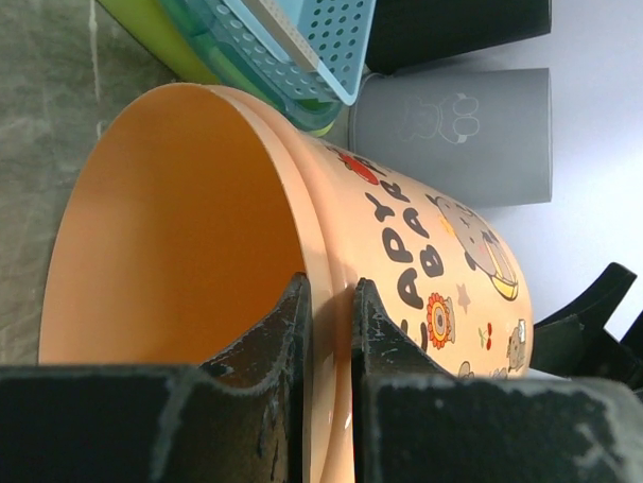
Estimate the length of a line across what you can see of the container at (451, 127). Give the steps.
True size ≈ 27.6 cm
Edge pixels: (349, 143), (549, 137)
Apparent size = sqrt((549 - 349)^2 + (143 - 137)^2) = 200 px
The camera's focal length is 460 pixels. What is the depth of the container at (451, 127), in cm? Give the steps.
Depth = focal length * true size / apparent size = 460 * 27.6 / 200 = 63.5 cm
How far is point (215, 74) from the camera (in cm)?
31.6
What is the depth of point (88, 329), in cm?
25.2
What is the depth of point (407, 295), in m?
0.167
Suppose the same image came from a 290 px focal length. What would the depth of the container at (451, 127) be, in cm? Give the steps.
Depth = focal length * true size / apparent size = 290 * 27.6 / 200 = 40.0 cm
